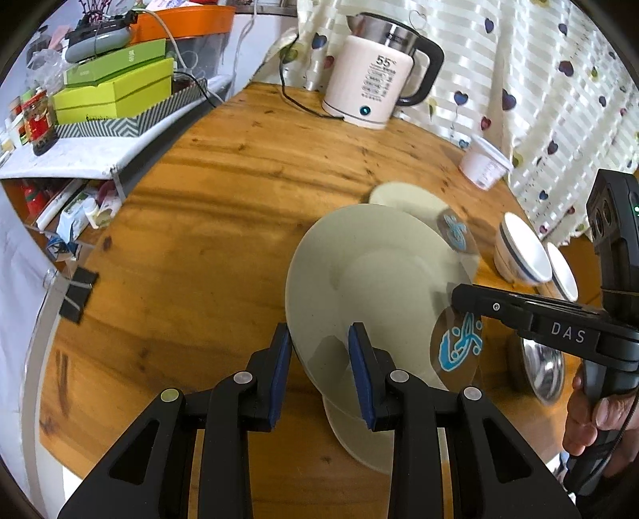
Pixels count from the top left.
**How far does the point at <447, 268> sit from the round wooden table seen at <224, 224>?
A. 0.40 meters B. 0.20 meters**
B.

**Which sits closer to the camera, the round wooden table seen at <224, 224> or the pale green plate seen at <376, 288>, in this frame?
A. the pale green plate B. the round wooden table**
A.

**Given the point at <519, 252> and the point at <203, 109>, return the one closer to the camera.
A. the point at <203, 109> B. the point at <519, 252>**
B.

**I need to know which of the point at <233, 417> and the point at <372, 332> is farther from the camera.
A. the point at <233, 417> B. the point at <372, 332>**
B.

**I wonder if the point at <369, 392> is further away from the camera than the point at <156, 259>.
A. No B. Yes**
A.

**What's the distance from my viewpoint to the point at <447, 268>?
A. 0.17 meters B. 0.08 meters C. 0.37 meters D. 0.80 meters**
A.

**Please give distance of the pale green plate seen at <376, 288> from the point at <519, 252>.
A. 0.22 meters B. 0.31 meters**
A.

